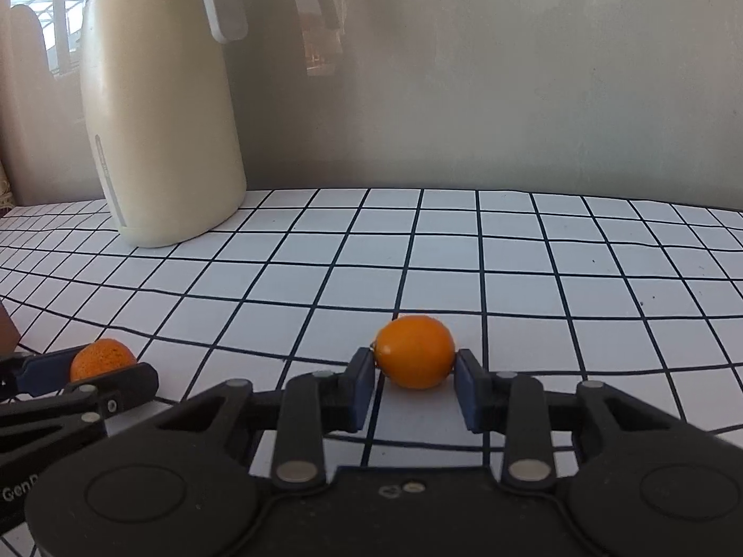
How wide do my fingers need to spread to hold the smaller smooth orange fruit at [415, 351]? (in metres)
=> 0.028 metres
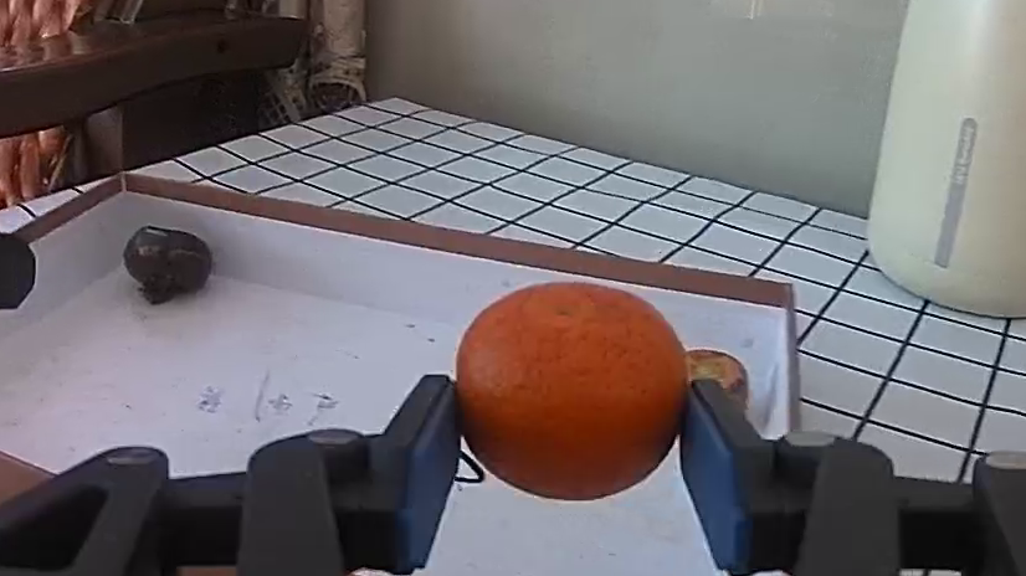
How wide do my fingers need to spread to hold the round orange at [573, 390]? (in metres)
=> 0.034 metres
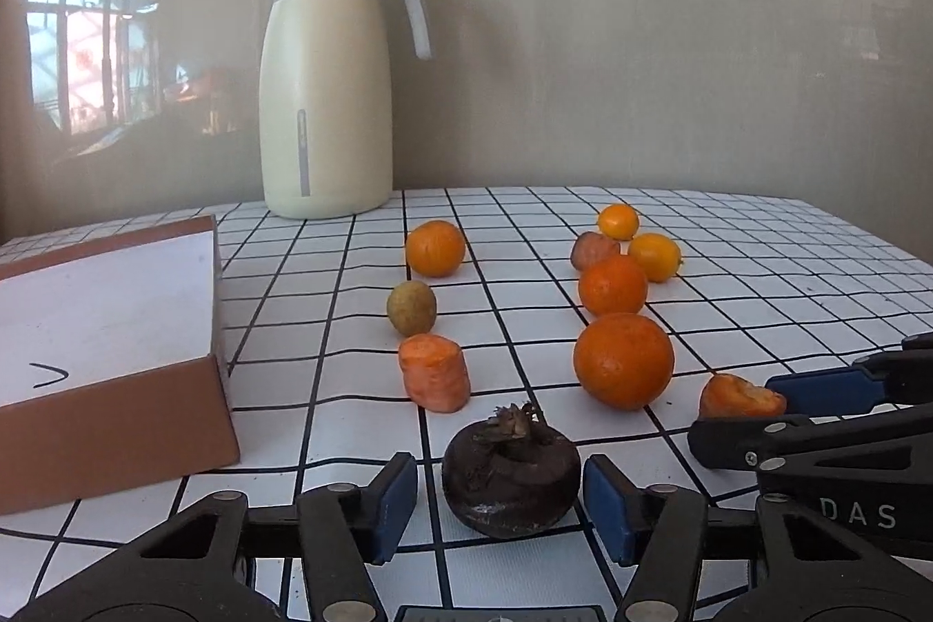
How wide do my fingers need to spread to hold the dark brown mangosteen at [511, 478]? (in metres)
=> 0.041 metres
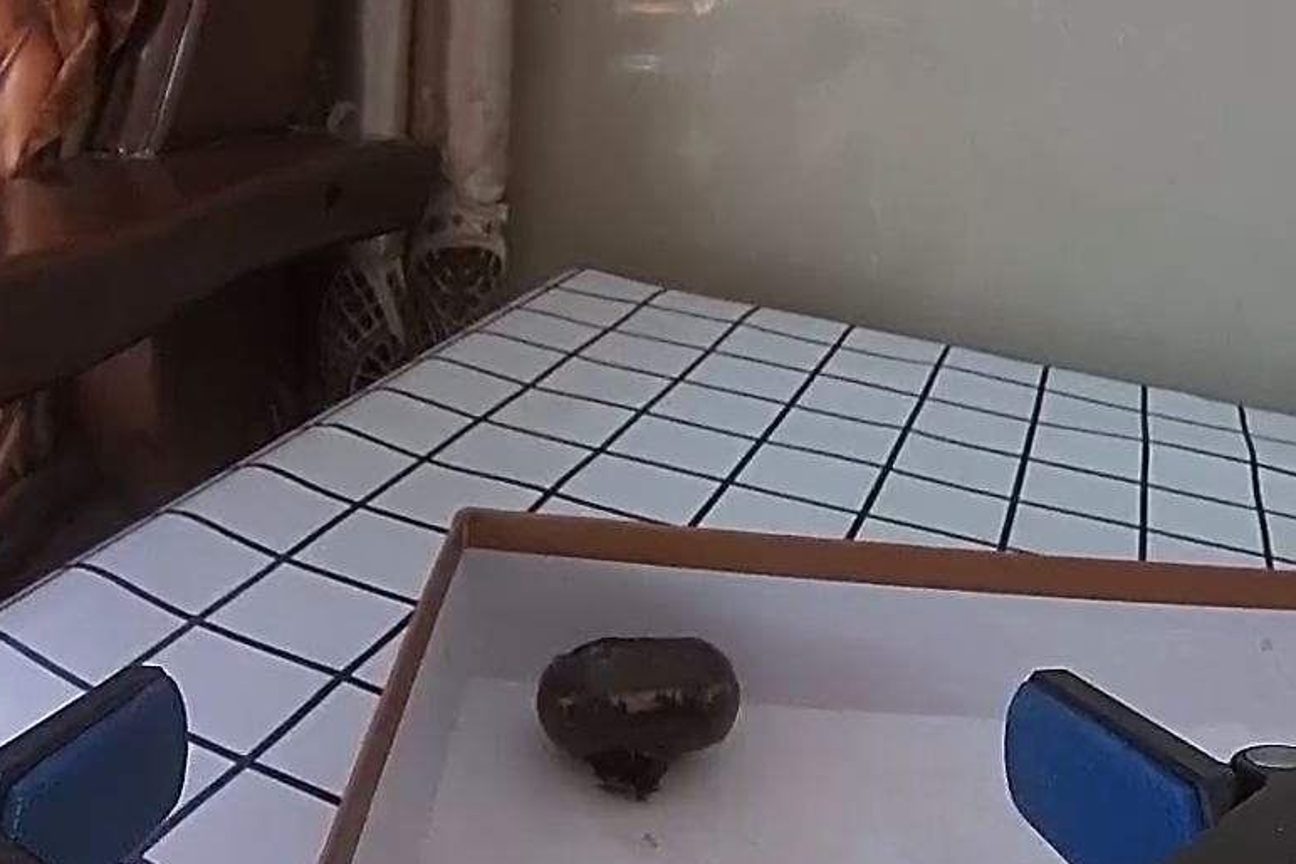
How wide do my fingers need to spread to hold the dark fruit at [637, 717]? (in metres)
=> 0.039 metres
